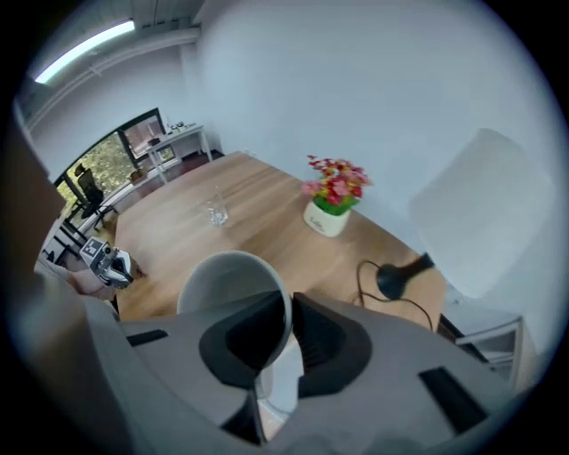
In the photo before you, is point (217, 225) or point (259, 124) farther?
point (259, 124)

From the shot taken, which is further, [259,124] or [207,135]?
[207,135]

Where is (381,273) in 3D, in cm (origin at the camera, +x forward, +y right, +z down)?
(28.3, 23.9, 11.8)

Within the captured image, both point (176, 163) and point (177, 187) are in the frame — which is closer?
point (177, 187)

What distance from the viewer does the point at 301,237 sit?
0.368 meters

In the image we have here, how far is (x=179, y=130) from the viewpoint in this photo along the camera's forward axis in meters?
1.621

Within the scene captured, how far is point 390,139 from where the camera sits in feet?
1.657

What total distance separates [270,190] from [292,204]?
0.378 ft

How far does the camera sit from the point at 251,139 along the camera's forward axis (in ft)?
4.436

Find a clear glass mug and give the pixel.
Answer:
(215, 214)

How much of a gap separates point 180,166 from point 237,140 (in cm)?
188.9

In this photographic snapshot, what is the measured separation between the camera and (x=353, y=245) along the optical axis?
1.150ft

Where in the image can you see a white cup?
[227, 280]

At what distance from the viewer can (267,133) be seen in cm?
113.0

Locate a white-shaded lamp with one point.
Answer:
(484, 209)

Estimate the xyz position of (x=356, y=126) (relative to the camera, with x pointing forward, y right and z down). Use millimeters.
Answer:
(589, 392, -552)

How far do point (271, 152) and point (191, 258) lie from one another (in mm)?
1234

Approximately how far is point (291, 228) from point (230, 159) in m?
0.599

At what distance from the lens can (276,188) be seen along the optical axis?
0.508 meters

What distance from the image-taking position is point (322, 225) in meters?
0.347
